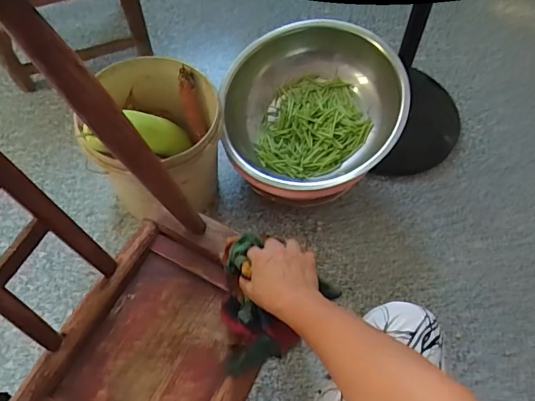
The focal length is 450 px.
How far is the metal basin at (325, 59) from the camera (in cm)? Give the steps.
Endpoints: (220, 107), (409, 107)
Real size: about 38.0 cm
Size in pixels = 409 - 220 = 189 px
Distance = focal length * real size / size in pixels = 450 * 38.0 / 189 = 90.5 cm
